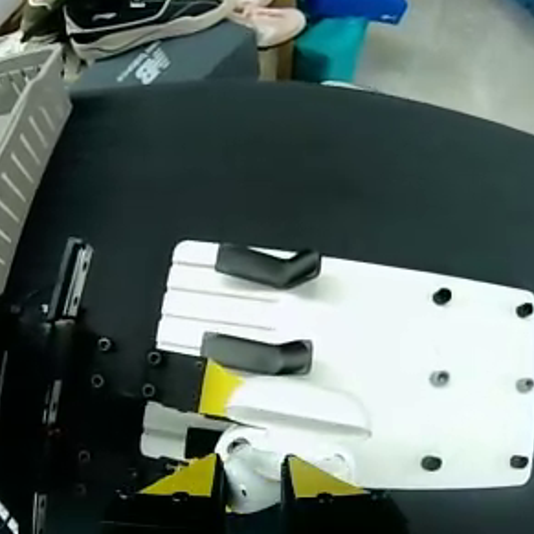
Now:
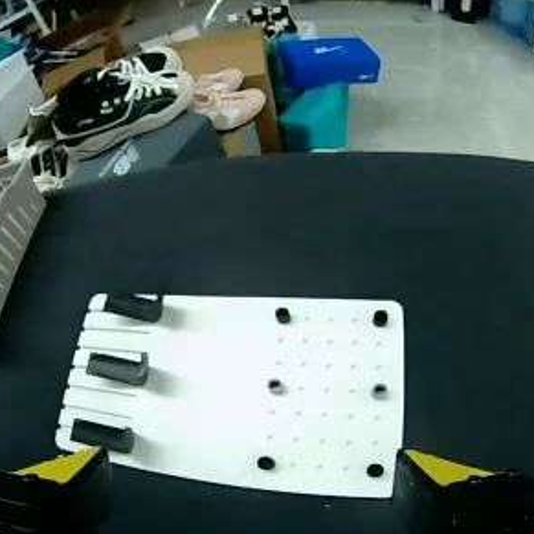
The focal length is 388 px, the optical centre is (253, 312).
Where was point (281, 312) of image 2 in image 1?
[442, 294]
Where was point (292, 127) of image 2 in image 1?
[310, 54]
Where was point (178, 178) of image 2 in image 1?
[276, 98]
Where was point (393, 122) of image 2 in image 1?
[397, 64]
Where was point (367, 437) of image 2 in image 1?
[516, 431]
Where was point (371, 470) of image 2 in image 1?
[515, 462]
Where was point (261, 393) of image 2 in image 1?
[427, 385]
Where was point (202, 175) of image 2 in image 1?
[308, 100]
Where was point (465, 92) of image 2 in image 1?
[470, 50]
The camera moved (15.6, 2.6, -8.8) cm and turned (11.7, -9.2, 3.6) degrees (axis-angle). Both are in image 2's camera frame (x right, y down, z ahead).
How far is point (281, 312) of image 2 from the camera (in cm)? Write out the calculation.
Match in image 1: (442, 294)
Lens distortion: too large to triangulate
Depth: about 31.9 cm
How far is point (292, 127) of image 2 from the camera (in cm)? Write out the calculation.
Match in image 1: (310, 54)
Lens distortion: too large to triangulate
Depth: about 112.0 cm
